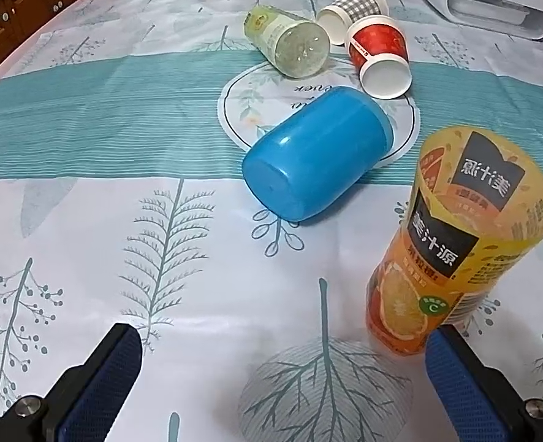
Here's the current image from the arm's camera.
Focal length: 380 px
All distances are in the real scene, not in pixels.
What distance is there between point <81, 312> and point <287, 385>?
144 mm
What distance is there between point <170, 358> and point <199, 179>?
146 mm
What distance is there between point <445, 253> and point <385, 34>?
302 mm
i need the depth for point <287, 385>
201 mm
Quick one: depth of point <385, 34>?
345 mm
